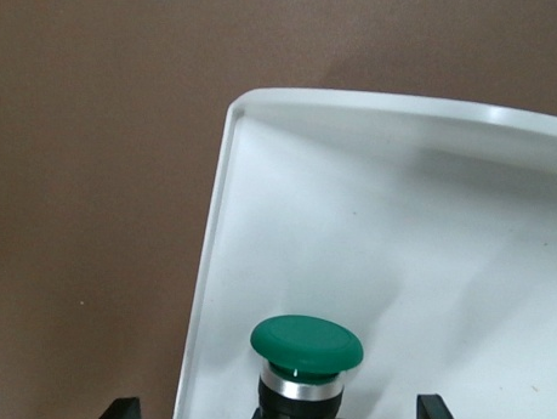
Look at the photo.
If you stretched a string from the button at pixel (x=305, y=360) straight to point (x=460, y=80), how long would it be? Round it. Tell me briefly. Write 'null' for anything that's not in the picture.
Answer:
About 7 in, straight-line.
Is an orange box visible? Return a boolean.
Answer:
false
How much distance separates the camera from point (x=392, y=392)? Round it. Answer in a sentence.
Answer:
It's roughly 7 in from the lens.
